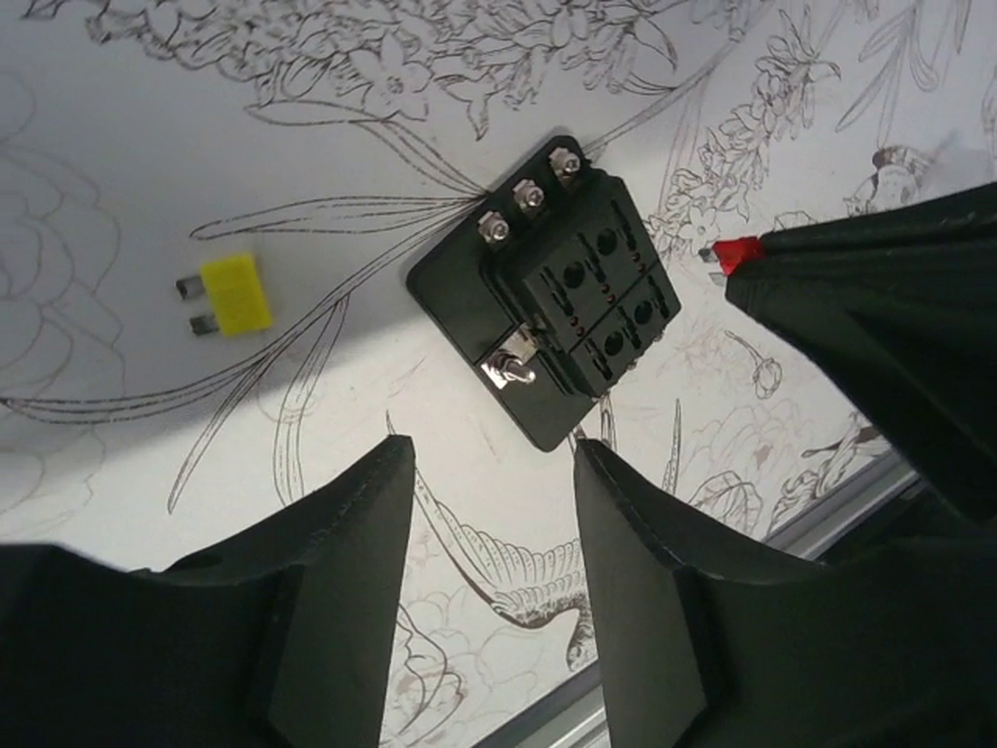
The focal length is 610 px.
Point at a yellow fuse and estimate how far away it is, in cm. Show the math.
Pixel: (229, 279)
Opposite edges: (224, 258), (246, 331)
Span in the image = sqrt((246 - 224)**2 + (331 - 258)**2) = 76 px
Real span ~ 1.9 cm
Distance from the camera = focal length * real span / span in the image = 610 * 1.9 / 76 = 15.2 cm
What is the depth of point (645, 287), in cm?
20.0
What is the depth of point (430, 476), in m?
0.201
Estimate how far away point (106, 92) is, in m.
0.129
